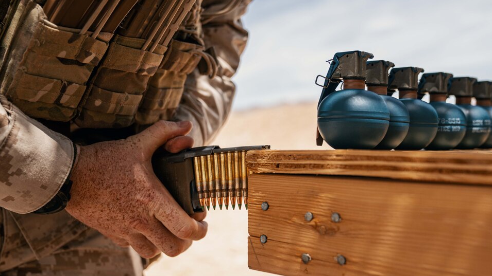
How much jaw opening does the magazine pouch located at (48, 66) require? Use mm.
95 mm
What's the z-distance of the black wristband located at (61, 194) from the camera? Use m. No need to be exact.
0.76 m
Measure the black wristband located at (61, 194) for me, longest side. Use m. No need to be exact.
0.08 m
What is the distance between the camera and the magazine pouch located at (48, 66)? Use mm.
765 mm
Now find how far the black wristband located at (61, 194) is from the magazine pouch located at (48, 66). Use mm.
138 mm
